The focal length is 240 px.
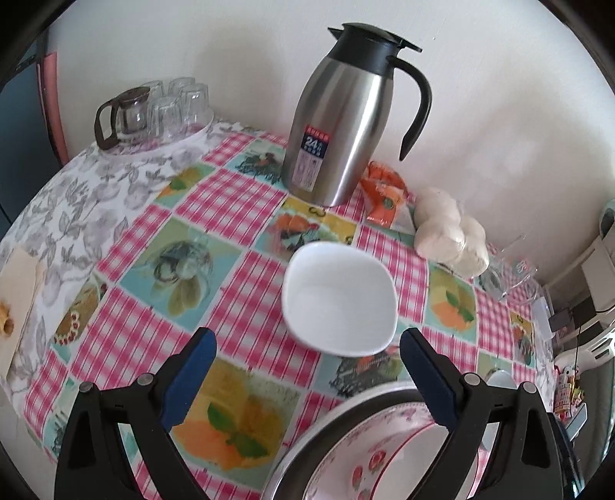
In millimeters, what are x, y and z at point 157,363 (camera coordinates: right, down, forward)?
(-147, 97, 184)

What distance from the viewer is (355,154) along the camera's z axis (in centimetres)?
28.8

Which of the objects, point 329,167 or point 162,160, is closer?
point 329,167

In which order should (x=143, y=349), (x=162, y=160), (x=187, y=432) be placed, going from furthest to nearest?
(x=162, y=160) → (x=143, y=349) → (x=187, y=432)

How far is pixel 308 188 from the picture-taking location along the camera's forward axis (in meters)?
0.334

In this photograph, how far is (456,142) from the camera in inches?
14.26

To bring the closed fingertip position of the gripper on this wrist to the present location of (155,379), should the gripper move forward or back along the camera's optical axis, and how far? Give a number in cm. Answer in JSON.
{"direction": "back", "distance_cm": 6.7}

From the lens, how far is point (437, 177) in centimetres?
44.0

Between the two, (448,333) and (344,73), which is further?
(448,333)

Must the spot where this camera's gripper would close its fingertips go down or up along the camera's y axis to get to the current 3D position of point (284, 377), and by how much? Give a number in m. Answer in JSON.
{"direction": "down", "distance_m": 0.076}

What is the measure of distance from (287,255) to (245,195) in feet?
0.384

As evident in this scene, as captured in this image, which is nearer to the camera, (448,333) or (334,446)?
(334,446)

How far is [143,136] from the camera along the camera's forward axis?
333 millimetres

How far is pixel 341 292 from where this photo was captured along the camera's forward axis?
0.898 feet

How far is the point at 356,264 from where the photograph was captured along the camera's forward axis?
0.241m

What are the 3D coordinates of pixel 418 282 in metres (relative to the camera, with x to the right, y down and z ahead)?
(0.162, 0.027, 0.316)

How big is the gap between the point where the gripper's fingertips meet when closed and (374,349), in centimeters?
8.6

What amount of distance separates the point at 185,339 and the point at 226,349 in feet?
0.144

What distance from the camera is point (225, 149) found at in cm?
38.0

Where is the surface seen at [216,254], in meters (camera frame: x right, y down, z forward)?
(-0.107, -0.012, 0.266)

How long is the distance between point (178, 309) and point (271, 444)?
0.164 meters

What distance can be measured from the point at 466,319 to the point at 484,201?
1.034 feet

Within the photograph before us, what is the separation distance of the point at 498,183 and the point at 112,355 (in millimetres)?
726

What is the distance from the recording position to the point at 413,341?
96 mm

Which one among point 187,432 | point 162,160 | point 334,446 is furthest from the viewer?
point 162,160

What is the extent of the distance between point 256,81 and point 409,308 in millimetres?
518

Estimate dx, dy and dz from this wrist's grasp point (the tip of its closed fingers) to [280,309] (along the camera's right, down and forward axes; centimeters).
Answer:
(-2.8, 1.3, 12.0)
